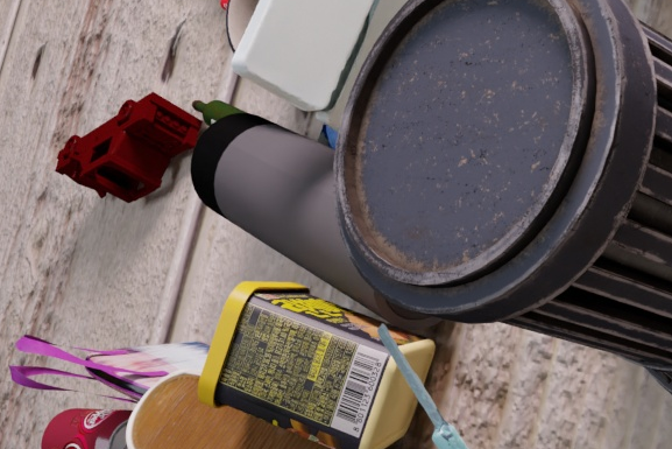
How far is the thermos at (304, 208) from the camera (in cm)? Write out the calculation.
Edge pixels: (191, 161), (438, 321)
Actual size parallel to the image plane ~ 20.4 cm
Size in pixels = sqrt((438 - 191)**2 + (321 - 161)**2) = 294 px
Focal length ~ 1070 px
Distance from the camera = focal length * actual size / size in pixels = 1070 * 20.4 / 294 = 74.2 cm
